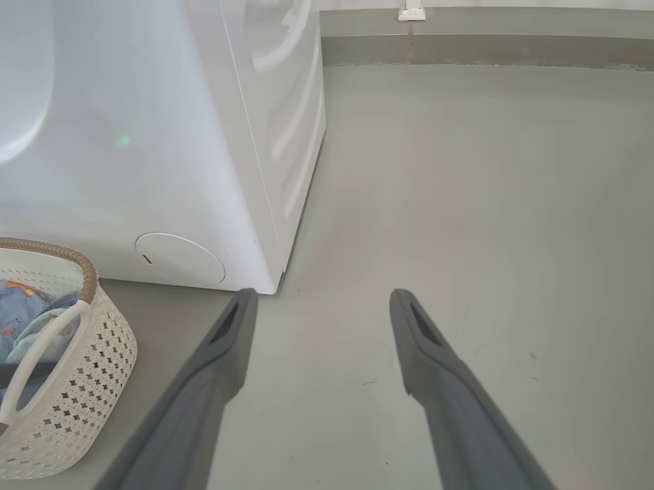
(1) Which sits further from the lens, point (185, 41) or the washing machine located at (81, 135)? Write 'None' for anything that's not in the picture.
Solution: the washing machine located at (81, 135)
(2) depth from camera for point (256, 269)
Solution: 14.9 in
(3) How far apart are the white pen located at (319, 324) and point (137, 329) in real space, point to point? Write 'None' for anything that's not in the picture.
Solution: None
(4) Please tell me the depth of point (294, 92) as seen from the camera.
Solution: 16.6 in
